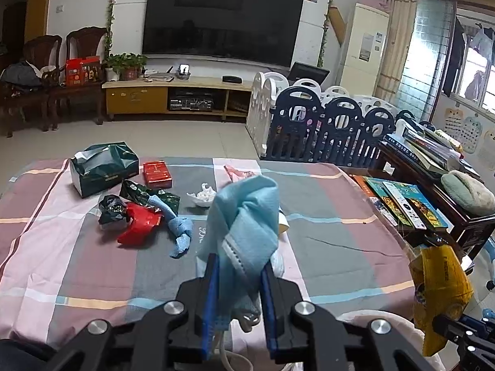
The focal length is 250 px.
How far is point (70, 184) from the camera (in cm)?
51.8
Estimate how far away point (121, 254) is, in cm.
38.7
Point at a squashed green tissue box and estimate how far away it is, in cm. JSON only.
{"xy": [104, 165], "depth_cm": 50.3}
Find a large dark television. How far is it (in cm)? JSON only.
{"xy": [203, 15], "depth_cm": 206.8}
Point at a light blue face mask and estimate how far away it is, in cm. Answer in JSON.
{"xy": [244, 213], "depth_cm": 11.3}
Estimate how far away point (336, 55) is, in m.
2.607
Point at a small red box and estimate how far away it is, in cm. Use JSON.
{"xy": [156, 171], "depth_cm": 57.9}
